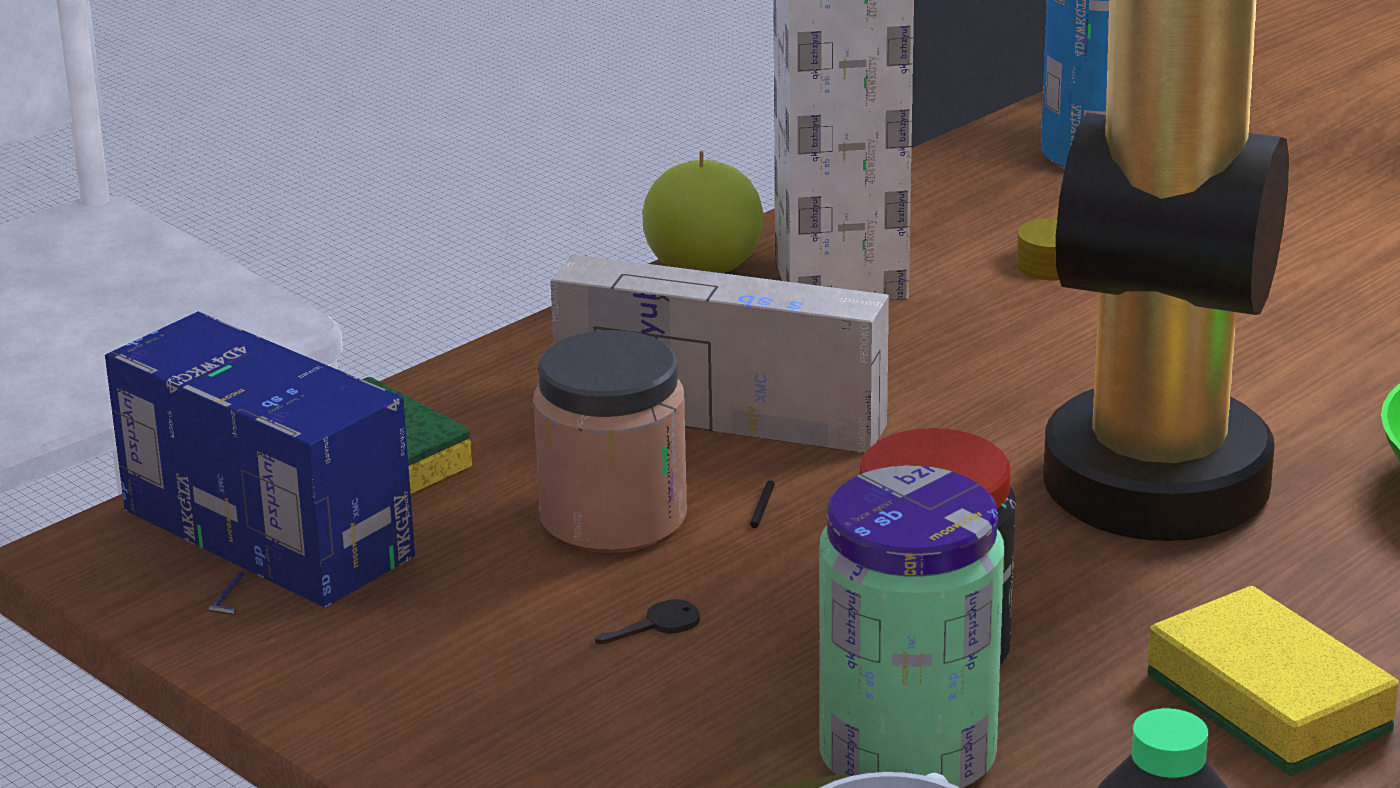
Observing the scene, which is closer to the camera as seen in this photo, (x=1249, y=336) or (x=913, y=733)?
(x=913, y=733)

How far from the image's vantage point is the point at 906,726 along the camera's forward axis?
1.334 meters

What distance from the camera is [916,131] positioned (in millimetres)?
3815

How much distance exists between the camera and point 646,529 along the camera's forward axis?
1.549 metres

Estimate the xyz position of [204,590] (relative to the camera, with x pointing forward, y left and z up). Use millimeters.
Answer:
(1532, 256, -102)

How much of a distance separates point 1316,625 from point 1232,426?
149 mm

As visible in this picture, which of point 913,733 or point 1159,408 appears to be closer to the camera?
point 913,733

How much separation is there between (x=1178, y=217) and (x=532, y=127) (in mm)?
2741

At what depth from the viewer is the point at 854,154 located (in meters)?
1.764

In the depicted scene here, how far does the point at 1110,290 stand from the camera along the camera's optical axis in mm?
1529

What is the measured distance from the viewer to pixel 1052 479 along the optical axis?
5.207ft

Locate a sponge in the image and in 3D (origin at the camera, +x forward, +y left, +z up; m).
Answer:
(1272, 679), at (1.389, -0.268, -0.134)

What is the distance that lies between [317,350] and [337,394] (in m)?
1.083

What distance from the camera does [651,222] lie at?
182.1 cm

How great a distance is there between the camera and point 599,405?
1513 mm

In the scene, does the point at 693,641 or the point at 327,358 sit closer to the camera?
the point at 693,641

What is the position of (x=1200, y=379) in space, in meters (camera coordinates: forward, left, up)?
(1.541, -0.260, 0.008)

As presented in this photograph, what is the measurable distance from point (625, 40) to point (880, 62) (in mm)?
2746
